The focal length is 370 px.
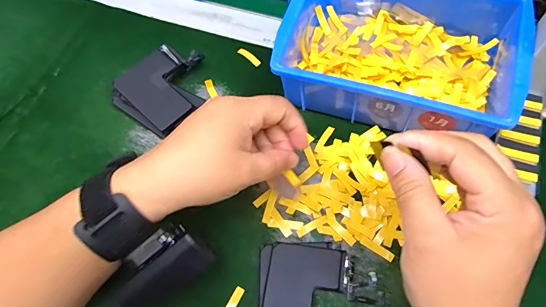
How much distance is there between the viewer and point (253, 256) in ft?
0.984

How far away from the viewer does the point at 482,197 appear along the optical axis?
163 mm

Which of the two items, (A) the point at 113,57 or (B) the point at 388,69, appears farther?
(A) the point at 113,57

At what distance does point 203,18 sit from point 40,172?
222 millimetres

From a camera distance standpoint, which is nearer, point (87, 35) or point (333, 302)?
point (333, 302)

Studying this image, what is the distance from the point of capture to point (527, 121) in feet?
0.947

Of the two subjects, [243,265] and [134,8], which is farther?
[134,8]

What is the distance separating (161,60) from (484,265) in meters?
0.324

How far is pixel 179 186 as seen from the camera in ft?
0.788

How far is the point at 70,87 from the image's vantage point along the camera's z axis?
1.289 feet

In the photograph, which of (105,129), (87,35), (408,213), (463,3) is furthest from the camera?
(87,35)

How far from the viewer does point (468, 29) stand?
0.350 meters

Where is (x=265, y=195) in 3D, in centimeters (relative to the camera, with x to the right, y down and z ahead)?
(-0.5, 3.6, 32.0)

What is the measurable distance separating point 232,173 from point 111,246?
0.085 meters

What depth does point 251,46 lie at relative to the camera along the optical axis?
1.298 feet

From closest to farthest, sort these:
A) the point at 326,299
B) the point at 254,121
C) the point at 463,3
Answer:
1. the point at 254,121
2. the point at 326,299
3. the point at 463,3

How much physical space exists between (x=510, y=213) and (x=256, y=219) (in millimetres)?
199

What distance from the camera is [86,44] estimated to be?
41.8cm

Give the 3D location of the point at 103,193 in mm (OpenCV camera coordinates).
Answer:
(-102, 24, 236)

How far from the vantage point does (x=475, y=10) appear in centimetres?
33.2

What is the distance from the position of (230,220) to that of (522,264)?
21.7cm

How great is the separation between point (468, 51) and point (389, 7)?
0.285 feet

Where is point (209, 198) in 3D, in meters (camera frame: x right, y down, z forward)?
(-0.041, 0.030, 0.251)
